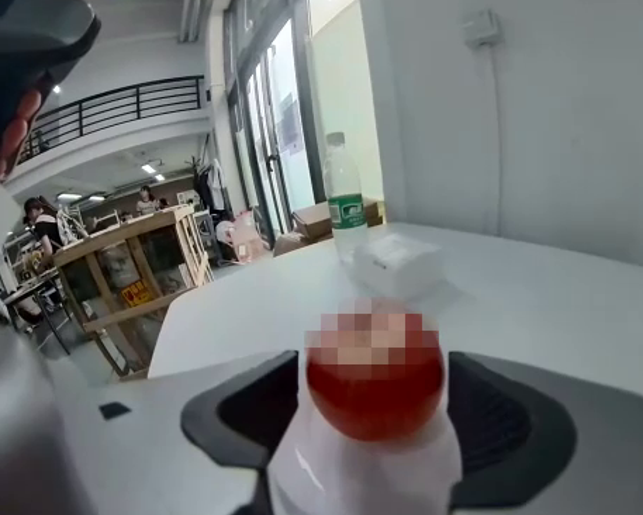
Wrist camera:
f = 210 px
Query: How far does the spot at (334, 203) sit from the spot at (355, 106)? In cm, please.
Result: Approximately 105.7 cm.
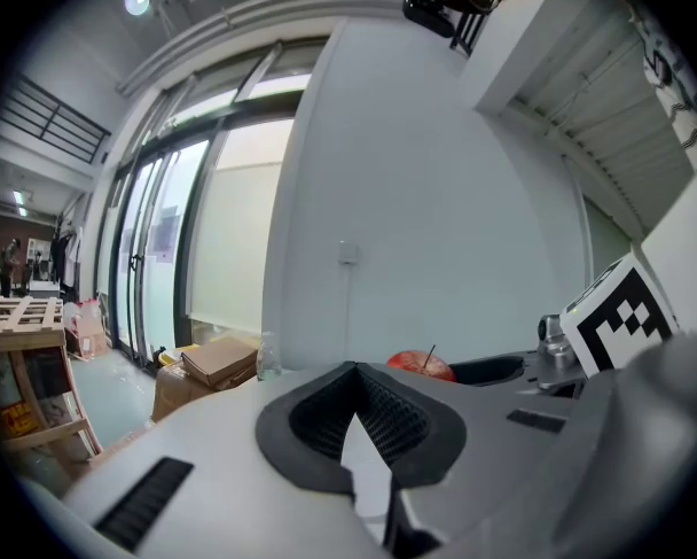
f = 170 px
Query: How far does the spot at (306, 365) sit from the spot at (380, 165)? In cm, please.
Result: Approximately 98.2 cm.
